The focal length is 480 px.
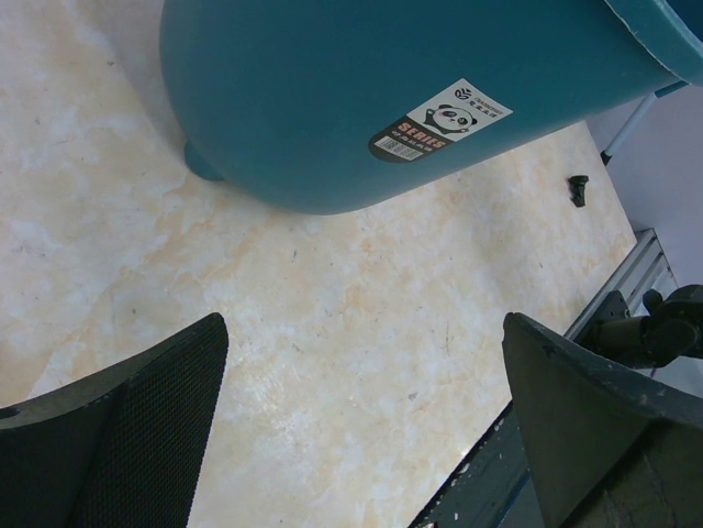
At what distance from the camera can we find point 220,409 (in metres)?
0.307

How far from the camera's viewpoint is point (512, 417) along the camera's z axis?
1.535 ft

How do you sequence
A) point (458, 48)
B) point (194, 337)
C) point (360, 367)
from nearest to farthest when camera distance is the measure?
point (194, 337), point (458, 48), point (360, 367)

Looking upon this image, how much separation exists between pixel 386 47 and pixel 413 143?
0.168 feet

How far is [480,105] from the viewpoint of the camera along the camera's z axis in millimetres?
187

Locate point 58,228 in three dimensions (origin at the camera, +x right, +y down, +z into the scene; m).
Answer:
(-0.169, -0.021, 0.276)

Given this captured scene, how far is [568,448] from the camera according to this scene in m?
0.099

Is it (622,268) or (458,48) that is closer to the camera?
(458,48)

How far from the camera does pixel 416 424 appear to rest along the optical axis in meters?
0.399

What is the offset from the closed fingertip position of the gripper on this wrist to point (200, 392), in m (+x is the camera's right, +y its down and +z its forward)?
(-0.044, 0.014, -0.024)

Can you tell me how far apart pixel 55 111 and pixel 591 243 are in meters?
0.632

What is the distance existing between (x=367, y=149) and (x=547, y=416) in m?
0.156

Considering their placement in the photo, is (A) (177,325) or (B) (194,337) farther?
(A) (177,325)

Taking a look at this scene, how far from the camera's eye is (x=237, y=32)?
215 mm

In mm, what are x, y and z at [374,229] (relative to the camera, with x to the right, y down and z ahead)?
(20, -30, 419)

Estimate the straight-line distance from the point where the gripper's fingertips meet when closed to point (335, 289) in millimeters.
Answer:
232

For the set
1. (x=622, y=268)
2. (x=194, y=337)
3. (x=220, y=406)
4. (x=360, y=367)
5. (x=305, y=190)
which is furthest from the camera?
(x=622, y=268)

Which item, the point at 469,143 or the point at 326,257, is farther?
the point at 326,257

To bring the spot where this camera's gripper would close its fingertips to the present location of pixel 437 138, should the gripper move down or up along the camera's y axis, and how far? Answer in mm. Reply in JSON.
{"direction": "up", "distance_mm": 76}

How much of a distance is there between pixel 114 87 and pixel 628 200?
0.768 metres

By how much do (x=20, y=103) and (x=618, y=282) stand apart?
0.708 meters

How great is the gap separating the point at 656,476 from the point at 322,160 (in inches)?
8.23

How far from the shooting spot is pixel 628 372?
0.317 ft

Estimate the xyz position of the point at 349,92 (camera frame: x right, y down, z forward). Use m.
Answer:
(-0.001, -0.073, 0.204)

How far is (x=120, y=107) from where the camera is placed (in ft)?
1.023

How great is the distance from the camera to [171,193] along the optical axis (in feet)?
1.048

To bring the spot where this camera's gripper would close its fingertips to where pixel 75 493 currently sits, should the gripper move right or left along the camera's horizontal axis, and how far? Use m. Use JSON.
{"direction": "left", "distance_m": 0.047}
